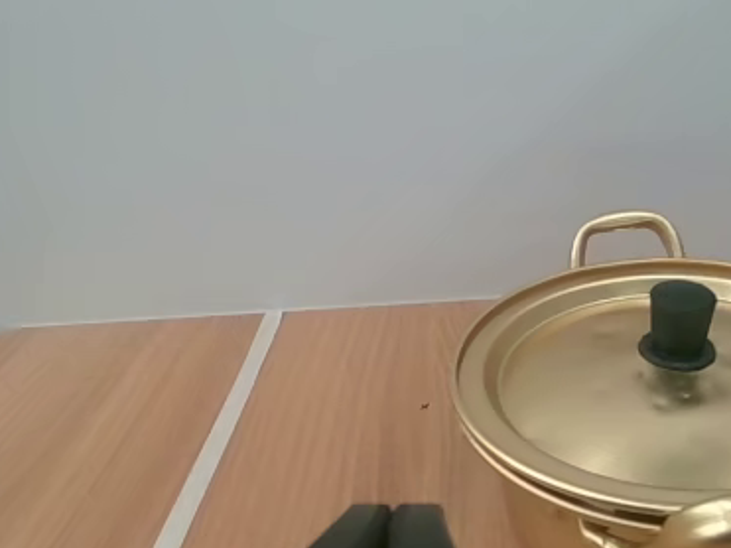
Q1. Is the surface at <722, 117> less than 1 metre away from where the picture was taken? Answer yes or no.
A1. yes

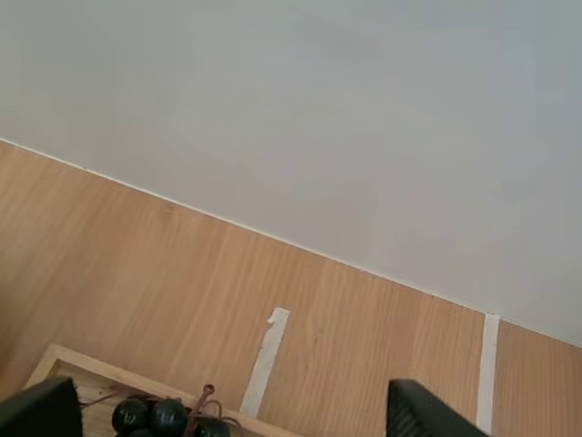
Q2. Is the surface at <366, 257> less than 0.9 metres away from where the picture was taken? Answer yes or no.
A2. yes

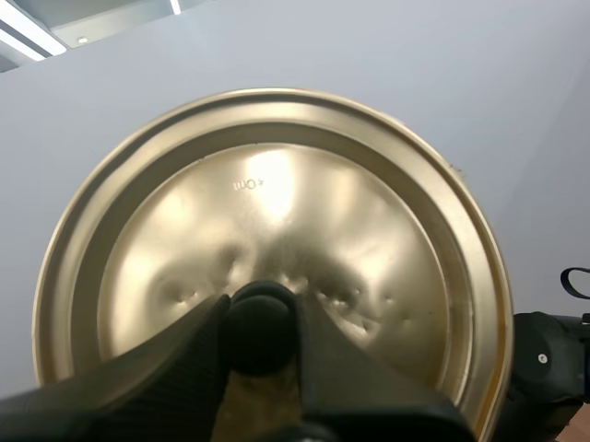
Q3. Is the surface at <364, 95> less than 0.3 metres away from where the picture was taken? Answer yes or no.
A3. no

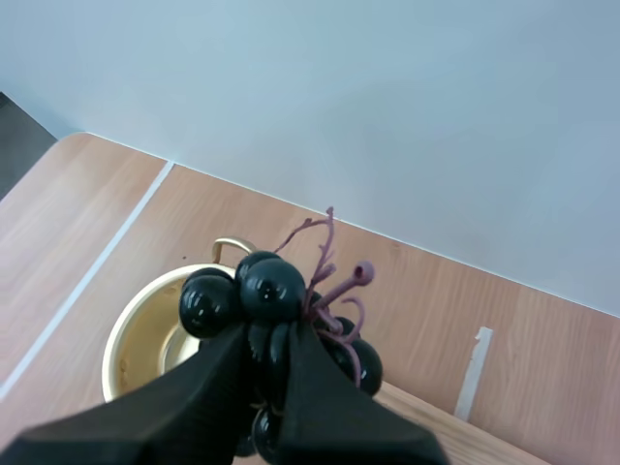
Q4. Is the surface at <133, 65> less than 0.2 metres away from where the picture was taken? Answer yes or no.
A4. no

